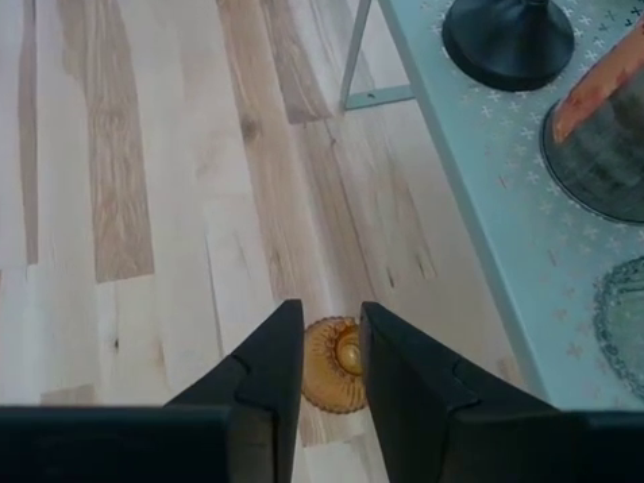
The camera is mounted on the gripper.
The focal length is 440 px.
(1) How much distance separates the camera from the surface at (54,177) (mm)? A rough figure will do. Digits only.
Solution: 355
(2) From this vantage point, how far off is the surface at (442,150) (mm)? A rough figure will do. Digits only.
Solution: 223
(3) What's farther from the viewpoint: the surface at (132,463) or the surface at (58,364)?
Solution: surface at (58,364)
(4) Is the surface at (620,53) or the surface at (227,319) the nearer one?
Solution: surface at (620,53)
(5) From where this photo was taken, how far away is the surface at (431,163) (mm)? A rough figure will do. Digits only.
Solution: 392
